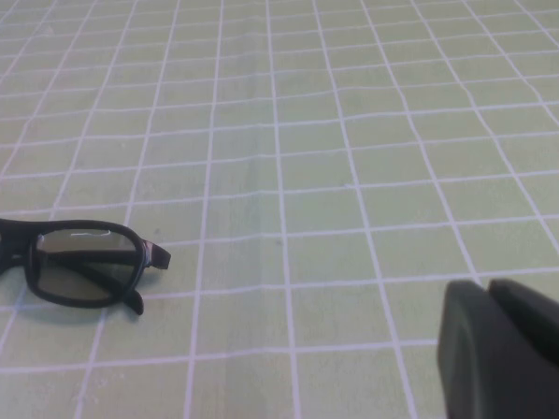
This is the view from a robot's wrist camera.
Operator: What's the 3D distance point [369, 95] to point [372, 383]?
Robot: The real-world distance between point [369, 95] and point [372, 383] is approximately 0.252 m.
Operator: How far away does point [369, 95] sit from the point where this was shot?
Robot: In camera coordinates, point [369, 95] has a depth of 0.441 m.
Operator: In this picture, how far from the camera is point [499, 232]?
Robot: The distance between the lens and point [499, 232] is 0.319 m.
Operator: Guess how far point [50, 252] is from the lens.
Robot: From the viewpoint of this photo, point [50, 252] is 0.310 m away.
